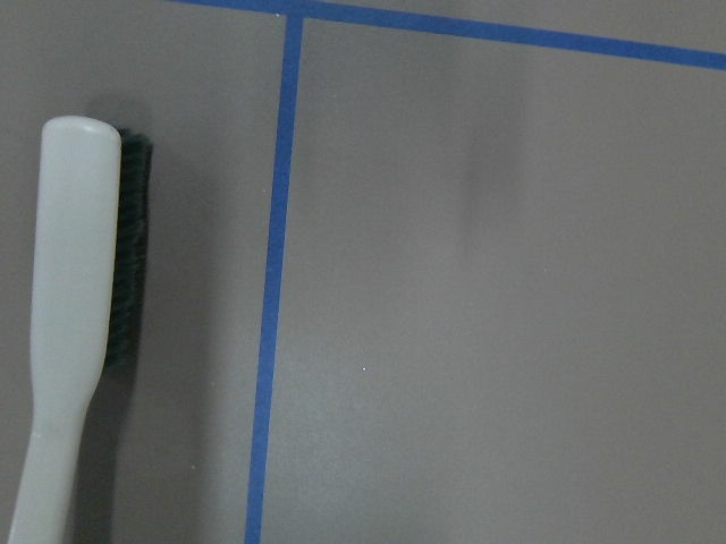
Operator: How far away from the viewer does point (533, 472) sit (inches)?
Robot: Roughly 13.8 inches
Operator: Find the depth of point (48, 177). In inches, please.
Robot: Roughly 10.2 inches
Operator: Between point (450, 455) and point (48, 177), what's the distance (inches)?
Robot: Roughly 11.2 inches
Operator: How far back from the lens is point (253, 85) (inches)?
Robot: Roughly 12.3 inches
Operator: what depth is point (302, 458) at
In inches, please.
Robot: Roughly 13.3 inches
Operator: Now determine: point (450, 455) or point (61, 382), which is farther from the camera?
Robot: Point (450, 455)
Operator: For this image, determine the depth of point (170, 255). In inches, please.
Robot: Roughly 12.6 inches
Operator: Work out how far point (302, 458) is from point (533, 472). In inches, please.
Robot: Roughly 6.1 inches
